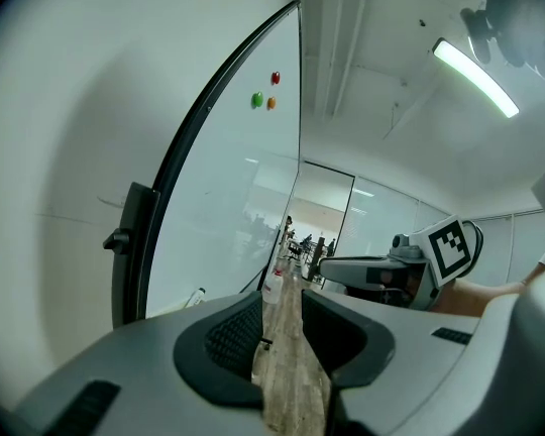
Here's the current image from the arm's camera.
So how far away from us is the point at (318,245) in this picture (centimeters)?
354 cm
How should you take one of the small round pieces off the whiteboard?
Grip its edges and pull gently.
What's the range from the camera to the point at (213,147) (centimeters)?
20 cm
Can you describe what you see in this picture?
Past my dark gripper fingers I see a tilted indoor view with a black-framed whiteboard, a wood-look floor, a bright ceiling light, and another device with a black-and-white square marker on the right.
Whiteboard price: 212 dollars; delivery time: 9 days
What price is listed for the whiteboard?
212 dollars
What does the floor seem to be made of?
It looks like wood or wood-effect planks.
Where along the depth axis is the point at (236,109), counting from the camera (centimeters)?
21 cm
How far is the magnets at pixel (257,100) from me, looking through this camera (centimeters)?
25 cm
